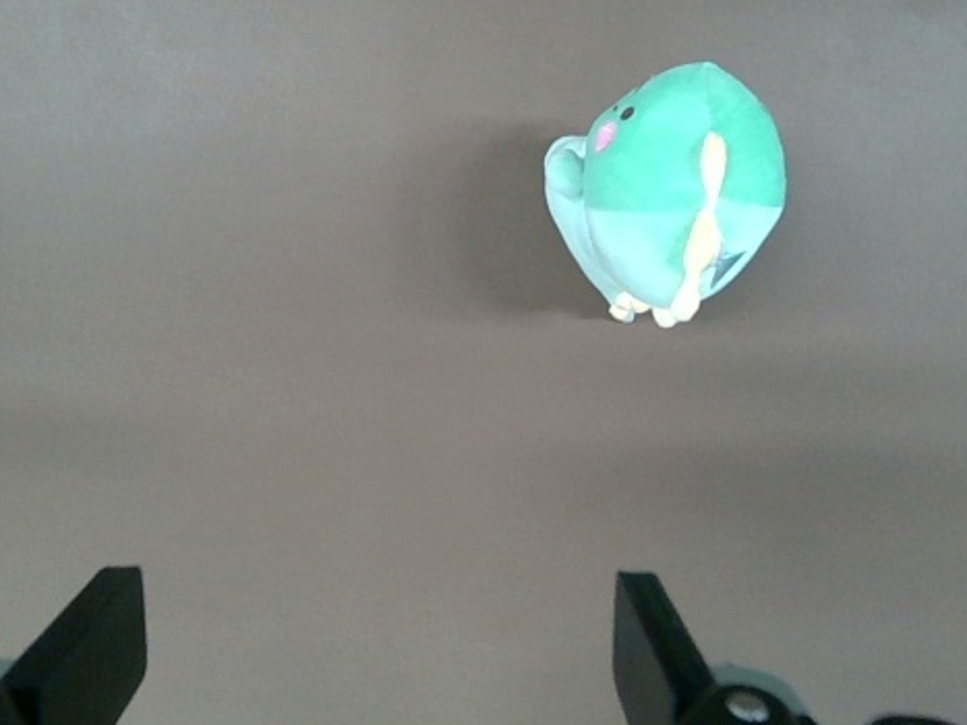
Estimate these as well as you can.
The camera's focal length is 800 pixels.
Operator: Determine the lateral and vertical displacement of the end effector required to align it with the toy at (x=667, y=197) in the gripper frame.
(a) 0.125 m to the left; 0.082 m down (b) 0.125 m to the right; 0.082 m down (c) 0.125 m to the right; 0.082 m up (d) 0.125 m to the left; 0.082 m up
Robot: c
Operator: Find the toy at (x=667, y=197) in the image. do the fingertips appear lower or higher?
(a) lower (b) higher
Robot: a
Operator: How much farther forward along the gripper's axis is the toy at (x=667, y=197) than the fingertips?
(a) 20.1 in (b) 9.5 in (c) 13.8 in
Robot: b
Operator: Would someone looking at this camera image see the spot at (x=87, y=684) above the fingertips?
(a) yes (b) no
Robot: b
